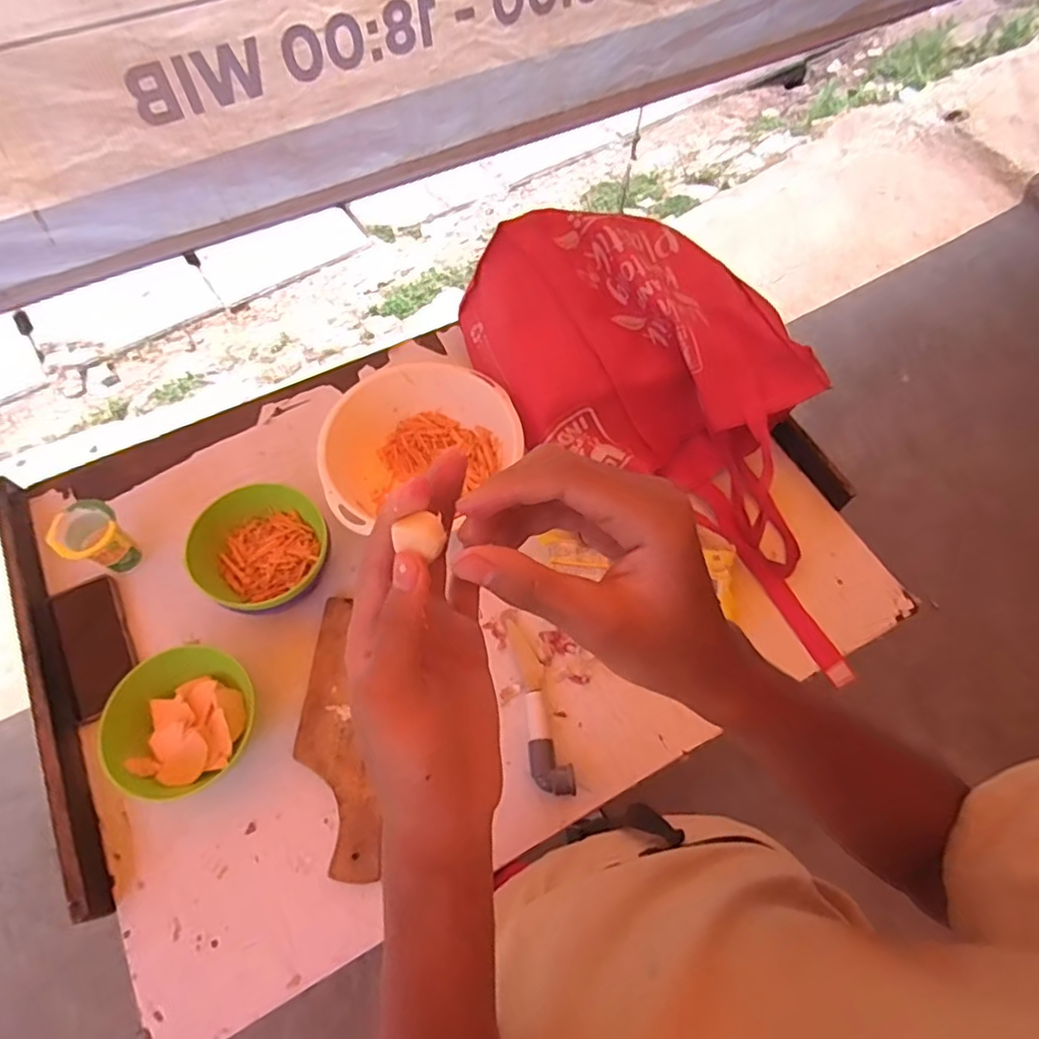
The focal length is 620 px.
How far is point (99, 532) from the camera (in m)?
0.72
